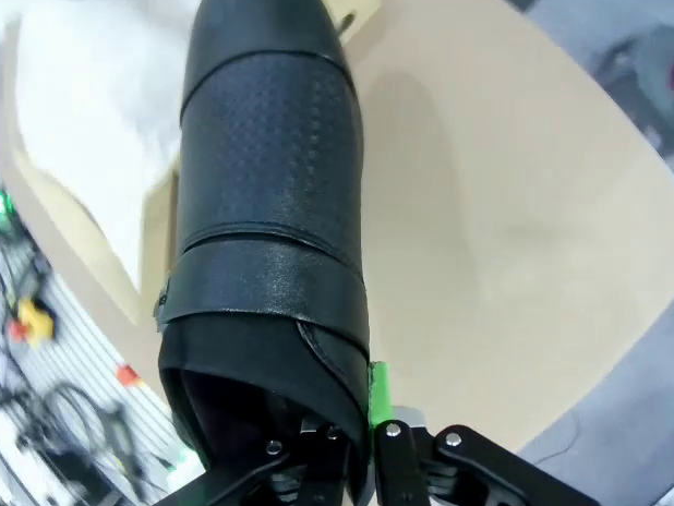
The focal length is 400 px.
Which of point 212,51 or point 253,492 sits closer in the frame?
point 253,492

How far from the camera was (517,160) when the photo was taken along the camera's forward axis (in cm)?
31.4

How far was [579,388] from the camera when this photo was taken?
12.83 inches

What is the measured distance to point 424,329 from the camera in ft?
1.178

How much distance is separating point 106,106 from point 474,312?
370 millimetres

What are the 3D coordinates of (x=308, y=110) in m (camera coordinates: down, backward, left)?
(-0.045, -0.119, 0.009)

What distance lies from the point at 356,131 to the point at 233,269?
6.6cm

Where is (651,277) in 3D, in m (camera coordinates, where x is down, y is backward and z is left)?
(0.021, -0.294, -0.302)

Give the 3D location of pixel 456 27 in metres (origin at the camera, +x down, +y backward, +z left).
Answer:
(-0.204, -0.307, -0.108)

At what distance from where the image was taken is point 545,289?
1.063 ft

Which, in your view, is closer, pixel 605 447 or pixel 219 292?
pixel 219 292

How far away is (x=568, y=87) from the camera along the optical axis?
0.291m

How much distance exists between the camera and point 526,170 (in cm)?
31.4

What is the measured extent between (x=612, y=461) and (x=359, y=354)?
167.8cm

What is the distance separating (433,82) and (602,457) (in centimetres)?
156.4

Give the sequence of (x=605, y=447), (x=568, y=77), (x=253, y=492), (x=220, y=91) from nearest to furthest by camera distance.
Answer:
1. (x=253, y=492)
2. (x=220, y=91)
3. (x=568, y=77)
4. (x=605, y=447)

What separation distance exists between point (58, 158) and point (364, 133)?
38.3cm

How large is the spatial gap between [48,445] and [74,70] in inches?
38.38

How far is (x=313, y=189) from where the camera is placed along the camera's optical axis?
0.114 meters

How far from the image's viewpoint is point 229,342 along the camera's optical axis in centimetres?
9.2

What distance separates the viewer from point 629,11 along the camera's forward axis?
88.9cm

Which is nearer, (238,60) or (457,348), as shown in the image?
(238,60)

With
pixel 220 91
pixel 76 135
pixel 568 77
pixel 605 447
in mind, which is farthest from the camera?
pixel 605 447
